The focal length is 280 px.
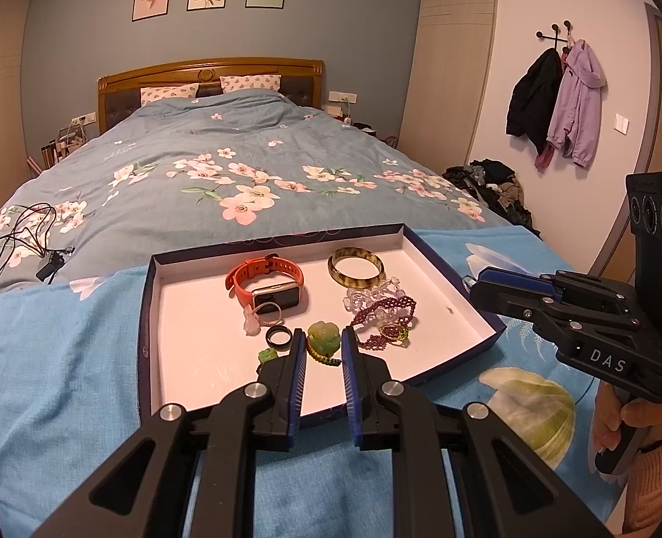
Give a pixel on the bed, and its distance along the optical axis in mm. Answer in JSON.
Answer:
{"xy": [227, 154], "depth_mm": 775}

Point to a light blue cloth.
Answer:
(45, 381)

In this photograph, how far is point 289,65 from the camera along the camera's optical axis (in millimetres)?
1708

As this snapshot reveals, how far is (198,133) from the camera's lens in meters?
0.99

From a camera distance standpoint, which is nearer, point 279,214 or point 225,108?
point 279,214

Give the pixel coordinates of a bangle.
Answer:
(354, 268)

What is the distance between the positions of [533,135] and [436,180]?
0.86 m

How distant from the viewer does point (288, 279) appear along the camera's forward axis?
282 millimetres

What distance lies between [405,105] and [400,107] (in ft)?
0.19

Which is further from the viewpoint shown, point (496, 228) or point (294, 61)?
point (294, 61)

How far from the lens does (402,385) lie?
0.08 metres

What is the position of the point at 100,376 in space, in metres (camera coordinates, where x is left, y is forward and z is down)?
(0.184, 0.155, 0.088)

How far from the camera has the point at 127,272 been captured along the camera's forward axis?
0.25 m

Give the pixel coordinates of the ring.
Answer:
[468, 282]

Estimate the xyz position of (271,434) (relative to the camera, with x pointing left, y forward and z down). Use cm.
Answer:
(1.6, 6.7, 4.6)

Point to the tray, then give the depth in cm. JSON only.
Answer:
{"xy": [200, 336], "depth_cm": 21.3}

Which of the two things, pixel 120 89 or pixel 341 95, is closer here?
pixel 120 89

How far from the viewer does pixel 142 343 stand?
0.542ft

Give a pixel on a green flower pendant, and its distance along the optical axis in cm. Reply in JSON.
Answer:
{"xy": [323, 338], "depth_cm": 12.3}

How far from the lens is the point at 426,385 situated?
0.21 m

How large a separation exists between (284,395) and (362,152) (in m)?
1.11

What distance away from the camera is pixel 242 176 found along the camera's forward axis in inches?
24.45

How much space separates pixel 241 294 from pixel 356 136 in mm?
1216
